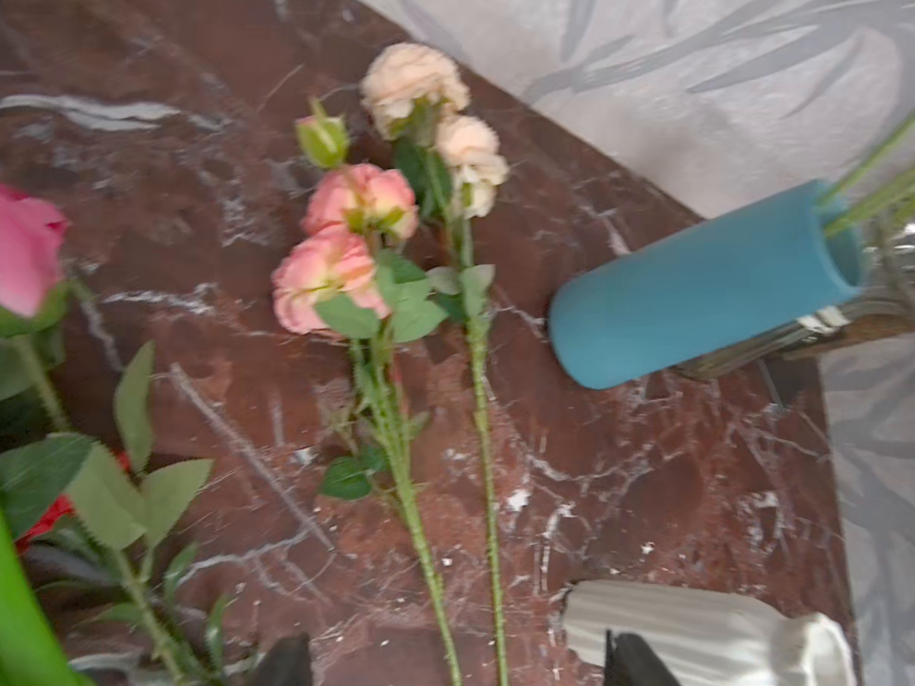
Drag the blue vase near (744,271) horizontally toward the nearest side edge of the frame. Which of its sides is at the front, left or right?
right

If someone wants to set a spoon beside the white vase near (750,658) on the side opposite the gripper, which side, right or left, in the camera's view should they use?
right

If you index the photo as a matrix with rows counted from the top, does the blue vase near (744,271) sit in an earlier row than the white vase near (750,658)?
yes

Scanning this photo from top to bottom, which do you reach first, the blue vase near (744,271) or the white vase near (750,658)?
the blue vase

